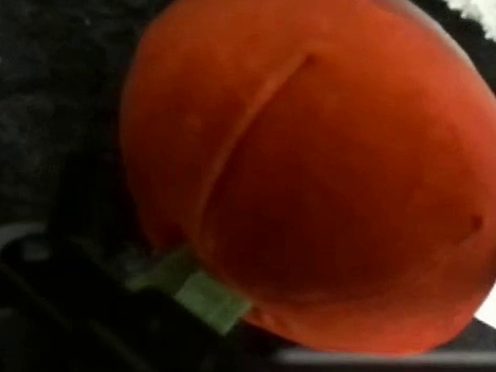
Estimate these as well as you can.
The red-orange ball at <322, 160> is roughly 0.077 metres across.
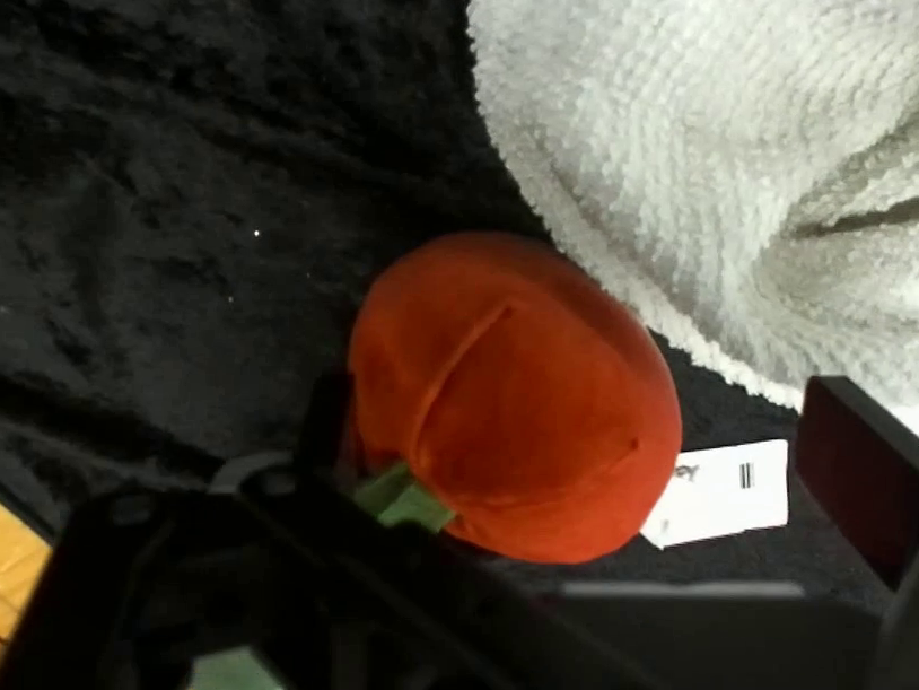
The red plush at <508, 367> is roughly 0.058 metres across.
